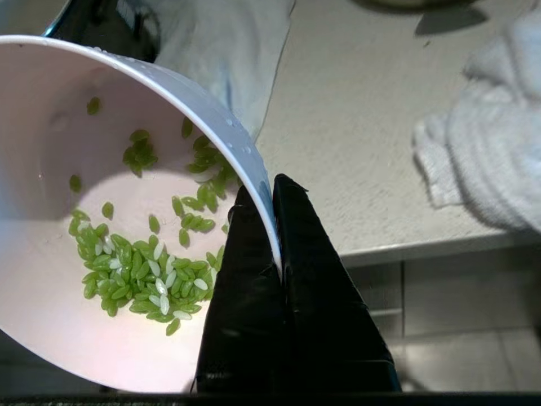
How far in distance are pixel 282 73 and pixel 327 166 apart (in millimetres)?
148

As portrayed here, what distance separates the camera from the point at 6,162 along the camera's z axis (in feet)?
0.492

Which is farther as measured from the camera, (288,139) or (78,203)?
(288,139)

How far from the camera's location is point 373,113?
0.406 metres

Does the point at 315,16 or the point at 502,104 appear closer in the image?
the point at 502,104

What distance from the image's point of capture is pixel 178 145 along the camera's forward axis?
15.3 cm

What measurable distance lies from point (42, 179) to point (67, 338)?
2.98 inches

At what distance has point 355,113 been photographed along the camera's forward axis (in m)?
0.412

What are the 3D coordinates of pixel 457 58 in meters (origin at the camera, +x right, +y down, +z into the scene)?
(0.199, -0.154, 0.399)

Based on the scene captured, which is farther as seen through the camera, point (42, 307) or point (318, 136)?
point (318, 136)

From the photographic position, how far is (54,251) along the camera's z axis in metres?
0.172

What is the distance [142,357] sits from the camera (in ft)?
0.526

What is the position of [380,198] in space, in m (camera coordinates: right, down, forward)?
(0.107, -0.004, 0.365)

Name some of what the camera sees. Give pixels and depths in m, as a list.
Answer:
- bowl (23, 186): 0.160 m

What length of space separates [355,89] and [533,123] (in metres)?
0.183

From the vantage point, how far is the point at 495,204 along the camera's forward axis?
29.4cm

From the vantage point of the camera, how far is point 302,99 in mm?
439

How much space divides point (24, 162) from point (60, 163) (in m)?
0.015
